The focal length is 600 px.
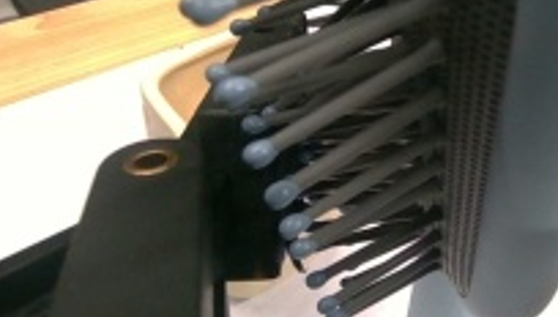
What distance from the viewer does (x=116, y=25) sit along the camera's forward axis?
0.470m

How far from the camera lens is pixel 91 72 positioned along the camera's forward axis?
1.443ft

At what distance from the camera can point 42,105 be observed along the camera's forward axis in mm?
396

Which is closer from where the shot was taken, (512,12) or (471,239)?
(512,12)

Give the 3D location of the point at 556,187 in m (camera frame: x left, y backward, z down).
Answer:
(-0.032, -0.065, 0.004)

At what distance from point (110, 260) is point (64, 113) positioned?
0.345m

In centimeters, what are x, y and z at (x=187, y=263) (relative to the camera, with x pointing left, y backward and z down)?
(0.9, -6.6, 1.1)

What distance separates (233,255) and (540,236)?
4.5cm

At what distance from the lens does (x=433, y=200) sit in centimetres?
8.7

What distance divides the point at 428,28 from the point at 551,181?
0.023 meters

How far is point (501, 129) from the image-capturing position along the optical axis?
6.3 cm

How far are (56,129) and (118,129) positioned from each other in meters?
0.035

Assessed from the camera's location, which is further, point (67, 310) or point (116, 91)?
point (116, 91)

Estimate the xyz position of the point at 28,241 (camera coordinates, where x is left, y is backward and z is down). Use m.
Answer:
(0.125, -0.339, 0.041)

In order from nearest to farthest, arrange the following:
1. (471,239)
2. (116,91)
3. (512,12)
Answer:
(512,12) → (471,239) → (116,91)

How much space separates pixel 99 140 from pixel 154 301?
1.094 ft

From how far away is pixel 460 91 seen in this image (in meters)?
0.067

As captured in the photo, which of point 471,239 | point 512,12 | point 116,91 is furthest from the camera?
point 116,91

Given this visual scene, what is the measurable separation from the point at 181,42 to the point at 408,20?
39.9 cm

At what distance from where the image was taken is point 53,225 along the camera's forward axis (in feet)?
1.134

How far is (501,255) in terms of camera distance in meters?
0.080

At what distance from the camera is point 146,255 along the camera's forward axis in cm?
6.8
